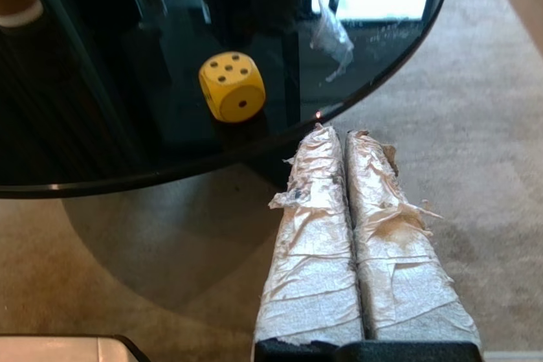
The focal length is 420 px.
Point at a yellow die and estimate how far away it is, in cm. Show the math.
Location: (228, 74)
Endpoints: (221, 53), (244, 120)
Apparent size = sqrt((244 - 221)**2 + (120 - 53)**2) = 71 px
Actual size ~ 6.8 cm
Distance from the camera = focal length * actual size / apparent size = 420 * 6.8 / 71 = 40.2 cm
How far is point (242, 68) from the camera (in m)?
0.391
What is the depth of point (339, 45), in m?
0.483
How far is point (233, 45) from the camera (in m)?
0.491
